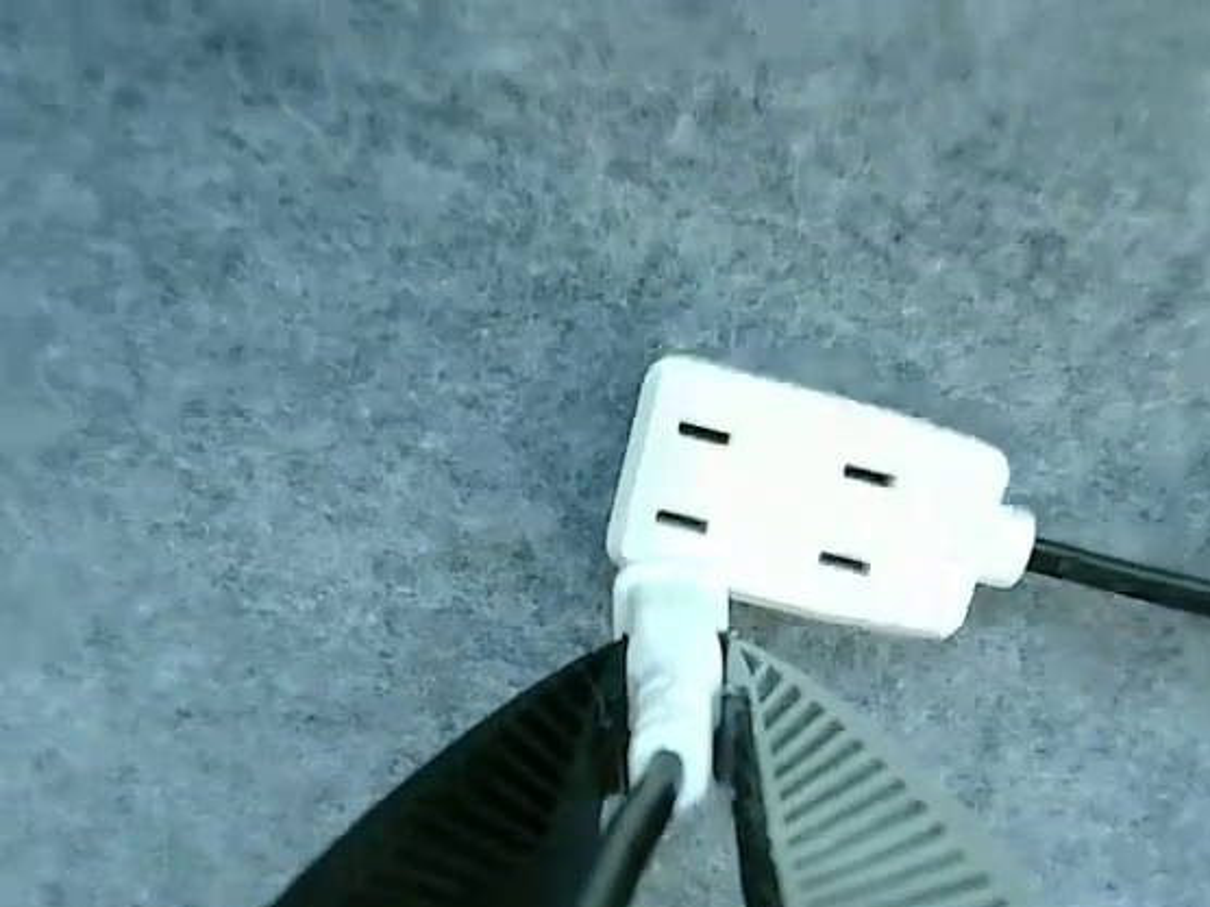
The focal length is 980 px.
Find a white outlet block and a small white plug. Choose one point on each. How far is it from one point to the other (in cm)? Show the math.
White outlet block: pixel (817, 505), depth ≈ 13.8 cm
Small white plug: pixel (671, 653), depth ≈ 12.4 cm
Offset in the image plane ≈ 2.8 cm
Depth offset = 13.8 − 12.4 = 1.4 cm
Straight-line distance = √(offset in the image plane² + depth offset²) = √(2.8² + 1.4²) = 3.1 cm
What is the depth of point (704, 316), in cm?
13.8
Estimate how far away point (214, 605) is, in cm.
15.0
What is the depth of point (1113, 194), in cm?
13.4
